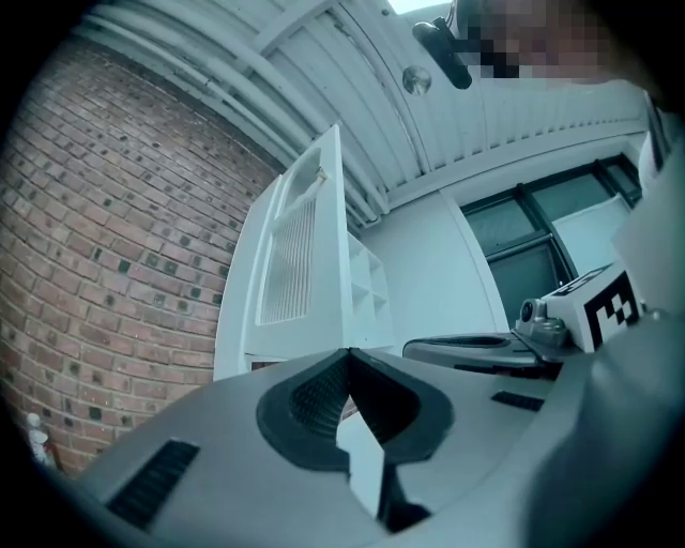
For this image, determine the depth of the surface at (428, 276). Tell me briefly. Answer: Around 1.28 m.
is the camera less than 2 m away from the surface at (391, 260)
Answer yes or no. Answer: Yes
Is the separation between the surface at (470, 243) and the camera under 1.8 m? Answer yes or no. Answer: Yes
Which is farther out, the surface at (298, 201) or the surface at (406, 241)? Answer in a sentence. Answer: The surface at (406, 241), it's more distant.
